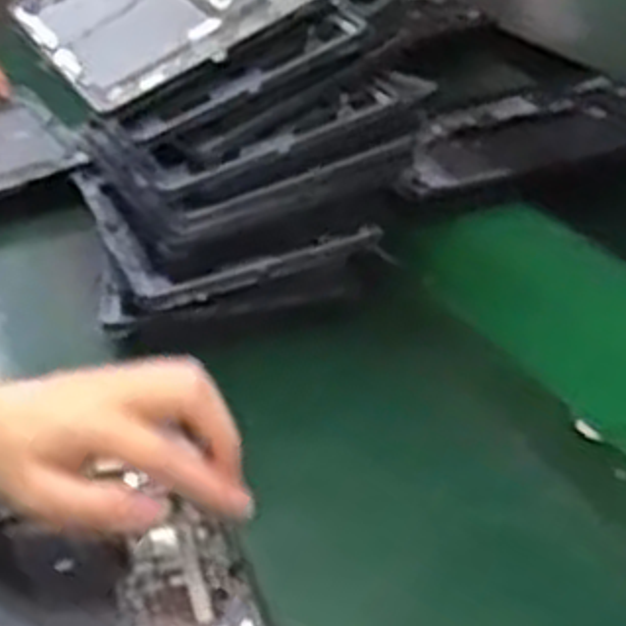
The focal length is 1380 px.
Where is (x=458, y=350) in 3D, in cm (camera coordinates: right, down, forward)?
(8.8, 2.3, 86.6)

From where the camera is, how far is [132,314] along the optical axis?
90.1cm

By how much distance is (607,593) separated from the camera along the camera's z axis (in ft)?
2.223

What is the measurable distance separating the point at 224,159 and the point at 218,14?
0.100 meters

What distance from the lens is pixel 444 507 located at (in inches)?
28.89

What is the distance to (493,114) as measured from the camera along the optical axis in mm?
1183

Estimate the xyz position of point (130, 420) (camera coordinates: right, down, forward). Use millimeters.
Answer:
(-87, 51, 652)

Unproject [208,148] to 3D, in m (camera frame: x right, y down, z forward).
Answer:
(-0.065, -0.103, 0.857)

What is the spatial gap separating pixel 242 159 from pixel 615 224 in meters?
0.387

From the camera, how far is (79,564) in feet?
2.273

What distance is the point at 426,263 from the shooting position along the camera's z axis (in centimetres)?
96.1

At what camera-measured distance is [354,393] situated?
820mm

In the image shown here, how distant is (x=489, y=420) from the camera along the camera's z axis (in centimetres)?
80.4

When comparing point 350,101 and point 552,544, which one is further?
point 350,101

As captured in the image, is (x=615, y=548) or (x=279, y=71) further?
(x=279, y=71)

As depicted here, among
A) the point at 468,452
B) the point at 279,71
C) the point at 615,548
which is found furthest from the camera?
the point at 279,71

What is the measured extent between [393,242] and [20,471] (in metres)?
0.389

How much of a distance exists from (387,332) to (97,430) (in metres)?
0.278

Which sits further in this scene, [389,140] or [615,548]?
[389,140]

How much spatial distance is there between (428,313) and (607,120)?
0.343 meters

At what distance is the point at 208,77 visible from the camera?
33.40 inches

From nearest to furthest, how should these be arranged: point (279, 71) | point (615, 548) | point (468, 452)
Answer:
point (615, 548), point (468, 452), point (279, 71)

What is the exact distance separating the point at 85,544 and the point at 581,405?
30.0 centimetres
